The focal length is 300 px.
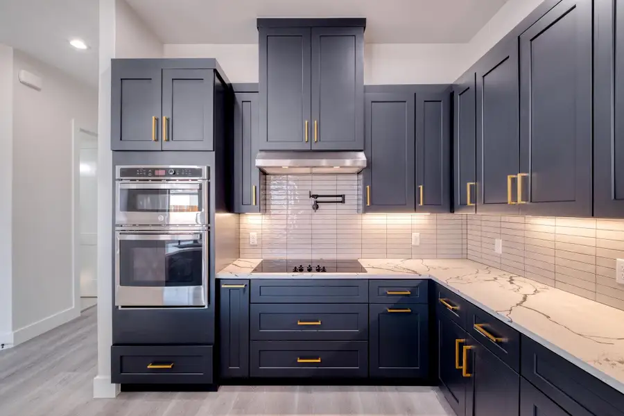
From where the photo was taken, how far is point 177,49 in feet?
9.27

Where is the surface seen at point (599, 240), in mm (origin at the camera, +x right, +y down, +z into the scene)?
(1452, 166, 1537)

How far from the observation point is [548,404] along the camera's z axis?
3.62 feet

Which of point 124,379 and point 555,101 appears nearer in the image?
point 555,101

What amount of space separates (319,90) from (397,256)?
1622 mm

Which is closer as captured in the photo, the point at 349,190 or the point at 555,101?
the point at 555,101

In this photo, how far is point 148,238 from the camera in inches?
83.2

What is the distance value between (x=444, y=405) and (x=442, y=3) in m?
2.85

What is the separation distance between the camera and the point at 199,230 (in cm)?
214

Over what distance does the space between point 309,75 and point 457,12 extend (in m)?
1.24

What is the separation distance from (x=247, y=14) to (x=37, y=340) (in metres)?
3.74

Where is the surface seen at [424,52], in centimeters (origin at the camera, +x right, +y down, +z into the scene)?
(104, -144, 282)

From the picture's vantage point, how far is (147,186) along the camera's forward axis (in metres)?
2.13

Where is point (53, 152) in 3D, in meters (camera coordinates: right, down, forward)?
(-2.92, -0.63, 3.44)

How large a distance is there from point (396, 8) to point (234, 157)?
5.57 ft

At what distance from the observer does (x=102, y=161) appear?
7.16 ft

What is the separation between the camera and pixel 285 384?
7.52 feet

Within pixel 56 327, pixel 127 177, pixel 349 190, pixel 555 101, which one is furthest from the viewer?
pixel 56 327

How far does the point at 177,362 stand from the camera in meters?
2.16

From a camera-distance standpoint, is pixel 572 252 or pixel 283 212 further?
pixel 283 212

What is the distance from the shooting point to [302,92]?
241 centimetres

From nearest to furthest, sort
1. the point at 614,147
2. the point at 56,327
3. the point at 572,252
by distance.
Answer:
the point at 614,147, the point at 572,252, the point at 56,327

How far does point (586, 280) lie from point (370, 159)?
1533 mm
